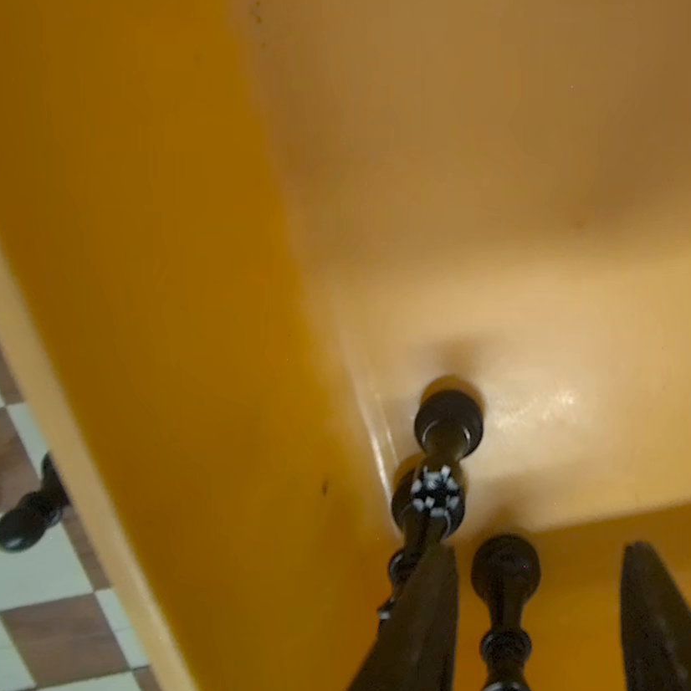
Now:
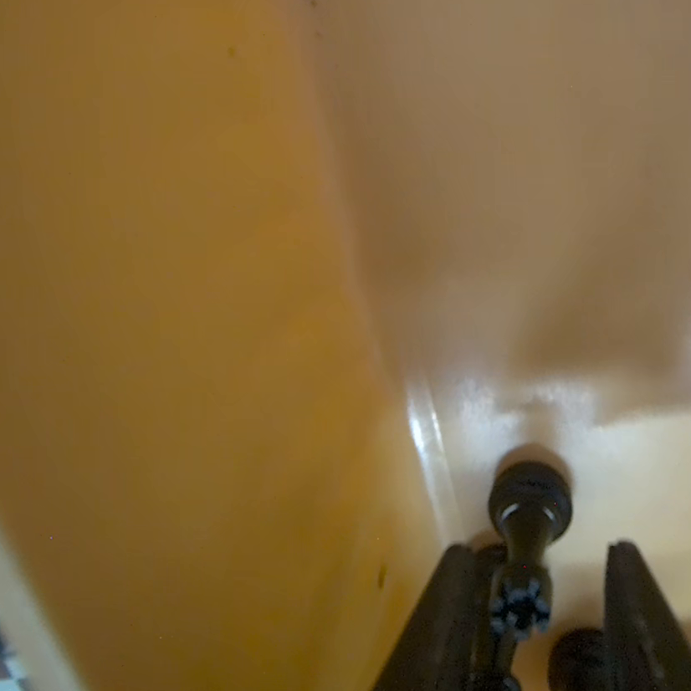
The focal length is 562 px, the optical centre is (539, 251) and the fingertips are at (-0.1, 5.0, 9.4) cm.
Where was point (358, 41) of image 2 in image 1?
[297, 51]
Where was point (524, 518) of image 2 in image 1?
[443, 431]
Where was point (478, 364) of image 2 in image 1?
[402, 313]
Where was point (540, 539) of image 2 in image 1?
[456, 448]
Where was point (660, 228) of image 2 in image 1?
[540, 193]
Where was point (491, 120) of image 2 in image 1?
[406, 112]
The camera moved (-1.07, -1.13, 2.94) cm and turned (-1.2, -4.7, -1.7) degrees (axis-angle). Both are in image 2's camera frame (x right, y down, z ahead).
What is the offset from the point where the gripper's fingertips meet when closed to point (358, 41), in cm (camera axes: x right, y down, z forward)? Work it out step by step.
Same point in image 1: (297, 51)
Lens distortion: small
Without the rotation = (297, 51) rotated by (1.2, 4.7, 1.7) degrees = (354, 38)
Parallax in x = 354 − 358 = -4 px, too small to triangulate
Depth by eye ≈ 9.3 cm
Right of the camera ≈ -3.0 cm
Down from the camera ≈ -3.3 cm
Offset = (right, down, depth) − fingertips = (-3.0, -3.3, 9.3) − (-0.1, 5.0, 9.4) = (-2.9, -8.3, -0.1) cm
Would closing now pinch that exact spot? no
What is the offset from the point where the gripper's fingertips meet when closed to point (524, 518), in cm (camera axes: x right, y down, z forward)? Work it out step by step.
Same point in image 1: (443, 431)
Lens distortion: small
Without the rotation = (443, 431) rotated by (1.2, 4.7, 1.7) degrees = (485, 414)
Parallax in y = 414 − 518 = -104 px
Pixels from centre = 414 − 251 = 163 px
Depth = (focal length × move down − pixels from centre × move ahead) / parallax = (562 × (-1.13) − 163 × 2.94) / (-104) = (-635.06 − 479.22) / (-104) = -1114.28 / (-104) = 10.7 cm
Right of the camera ≈ -0.3 cm
Down from the camera ≈ 4.7 cm
Offset = (right, down, depth) − fingertips = (-0.3, 4.7, 10.7) − (-0.1, 5.0, 9.4) = (-0.2, -0.3, 1.3) cm
Would closing now pinch that exact spot? maybe
